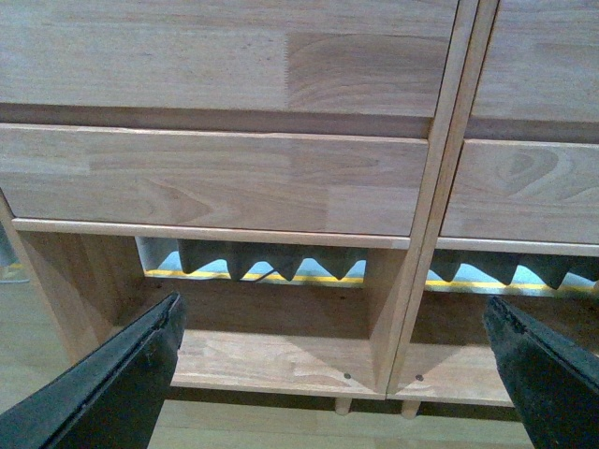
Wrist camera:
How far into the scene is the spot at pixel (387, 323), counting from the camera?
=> ~0.615 metres
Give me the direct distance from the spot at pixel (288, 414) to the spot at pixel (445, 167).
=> ~0.583 metres
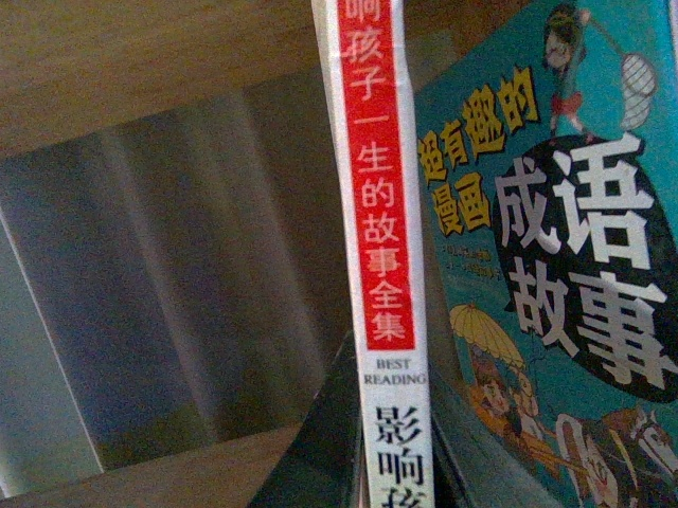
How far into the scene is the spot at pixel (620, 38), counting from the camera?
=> ~0.109 metres
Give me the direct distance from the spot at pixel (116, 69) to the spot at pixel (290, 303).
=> ~0.291 metres
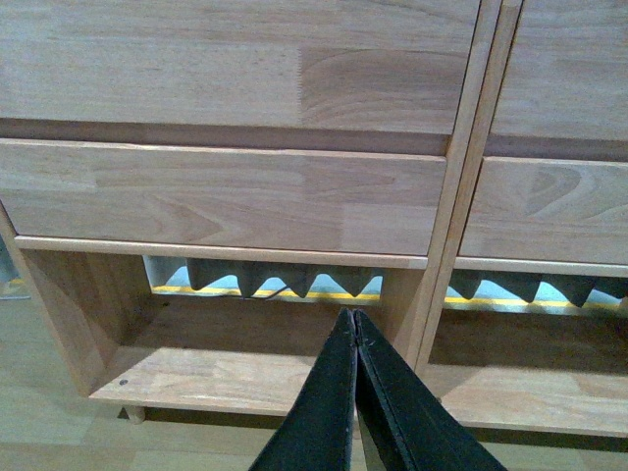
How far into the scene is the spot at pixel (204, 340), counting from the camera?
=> ~0.830 metres
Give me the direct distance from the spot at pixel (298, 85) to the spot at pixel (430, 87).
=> ~0.130 metres
